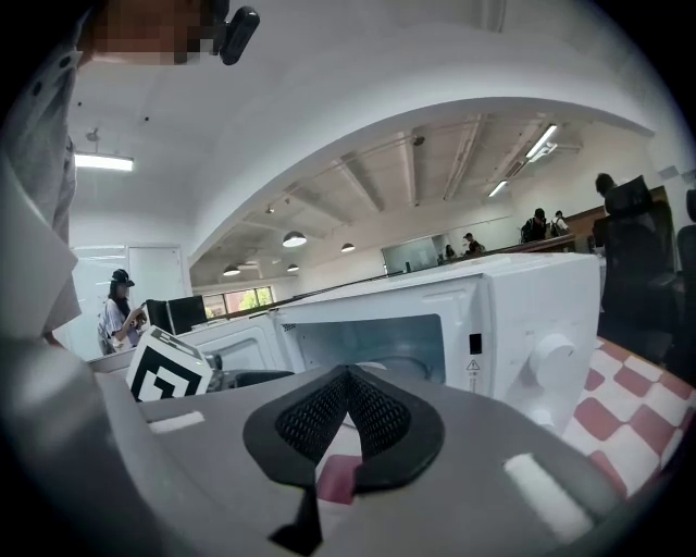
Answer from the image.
Question: What's the camera's distance to the spot at column 325, row 256? Use metres.
Answer: 6.28 m

Question: For this image, determine the depth of the spot at column 206, row 240. Use metres.
Answer: 2.05 m

Question: Distance of the spot at column 315, row 196 from the lens? Use metres.
Answer: 4.39 m

Question: Roughly how far is the spot at column 315, row 196 from the spot at column 411, row 267 in the actual scene? Use metres.
Answer: 3.98 m

Question: What distance separates the spot at column 460, row 297 from the spot at column 455, row 316? Use metres.
Answer: 0.02 m

Question: Tell which is farther away: the spot at column 455, row 316 or the spot at column 276, row 264.
Answer: the spot at column 276, row 264

Question: depth from camera for the spot at column 460, row 297
Use metres.
Answer: 0.14 m

Question: Report the depth value at the spot at column 411, row 267. Use metres.
Answer: 5.71 m

